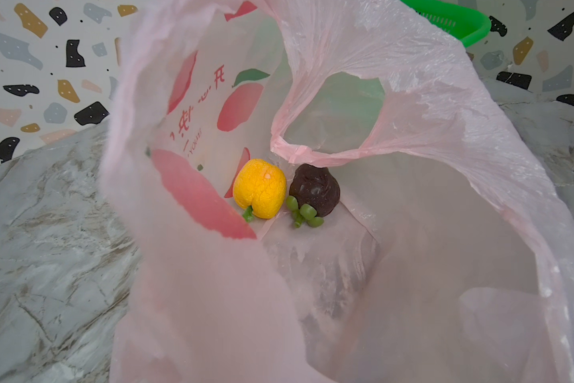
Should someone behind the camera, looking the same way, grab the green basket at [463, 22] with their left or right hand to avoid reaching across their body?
right
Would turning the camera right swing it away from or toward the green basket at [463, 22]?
toward
